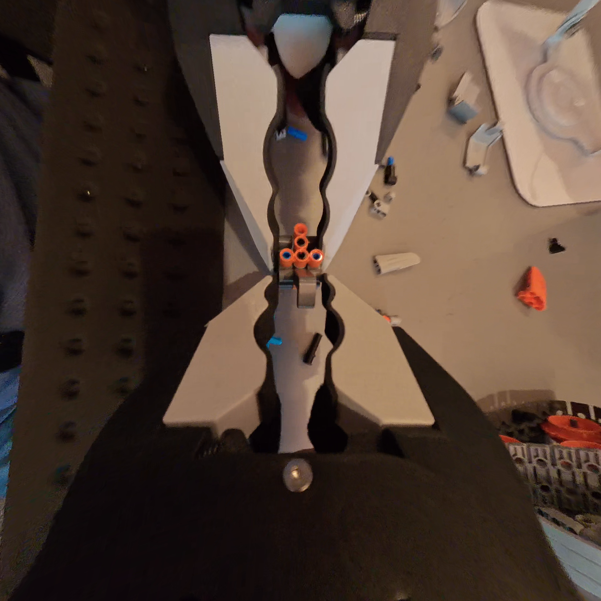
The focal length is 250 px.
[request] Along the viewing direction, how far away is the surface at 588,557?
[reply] 126 mm.
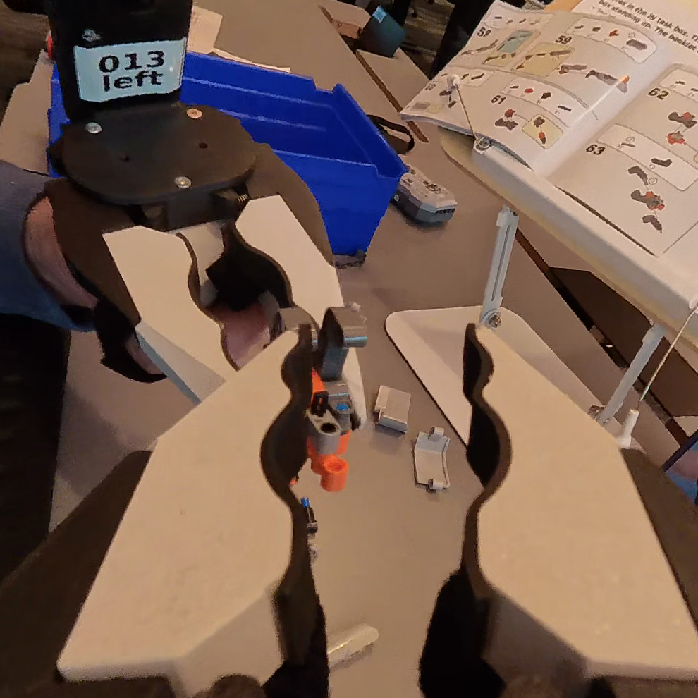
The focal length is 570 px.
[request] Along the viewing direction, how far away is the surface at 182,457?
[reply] 91 mm.
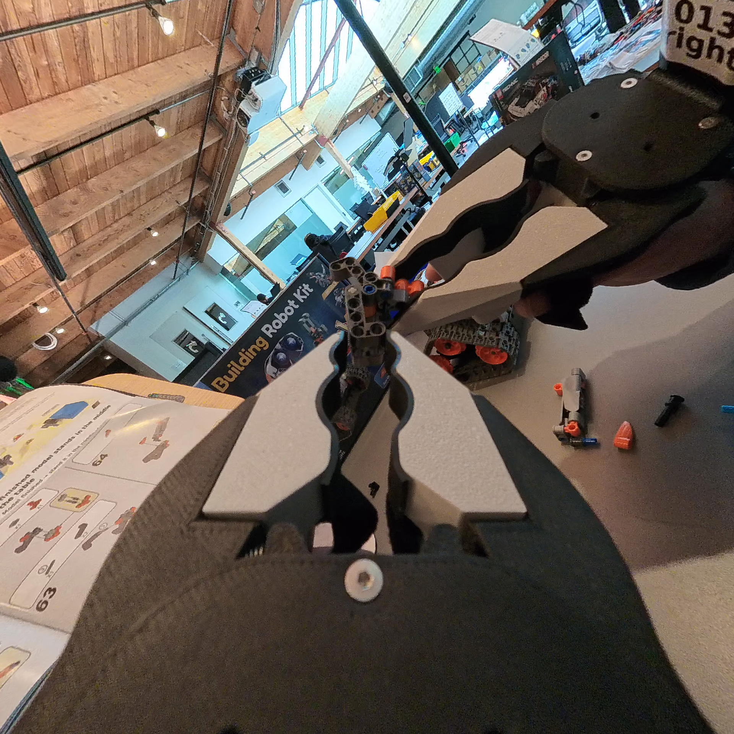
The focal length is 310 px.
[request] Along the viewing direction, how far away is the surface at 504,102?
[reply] 1476 mm.
